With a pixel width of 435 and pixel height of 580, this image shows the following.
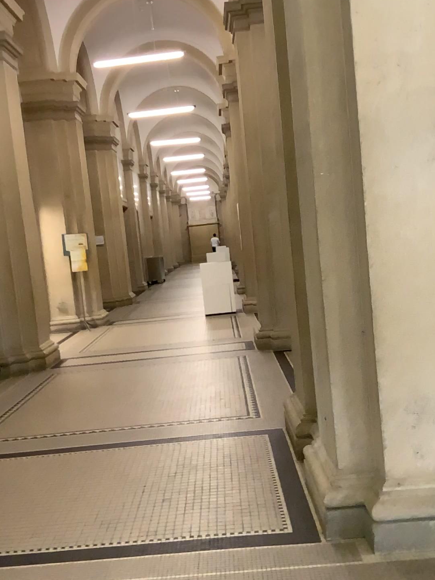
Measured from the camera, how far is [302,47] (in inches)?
118

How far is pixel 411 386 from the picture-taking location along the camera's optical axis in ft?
9.49

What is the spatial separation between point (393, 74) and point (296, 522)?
215 cm

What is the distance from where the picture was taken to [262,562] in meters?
2.87

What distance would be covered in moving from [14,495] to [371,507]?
88.0 inches

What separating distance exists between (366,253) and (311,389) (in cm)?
127

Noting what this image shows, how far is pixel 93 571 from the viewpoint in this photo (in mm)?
2904

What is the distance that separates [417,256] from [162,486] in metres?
2.06

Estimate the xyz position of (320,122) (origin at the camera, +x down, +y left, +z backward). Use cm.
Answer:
(-77, -47, -300)

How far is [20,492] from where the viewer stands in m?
3.99

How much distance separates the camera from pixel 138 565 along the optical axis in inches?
115

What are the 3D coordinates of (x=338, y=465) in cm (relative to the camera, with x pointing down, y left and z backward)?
(84, -58, -310)

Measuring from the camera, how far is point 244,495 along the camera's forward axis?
3621mm

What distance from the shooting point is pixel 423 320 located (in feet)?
9.41

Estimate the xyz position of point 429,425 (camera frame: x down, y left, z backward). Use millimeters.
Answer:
(606, -944, -2904)

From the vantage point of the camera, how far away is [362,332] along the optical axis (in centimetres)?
299
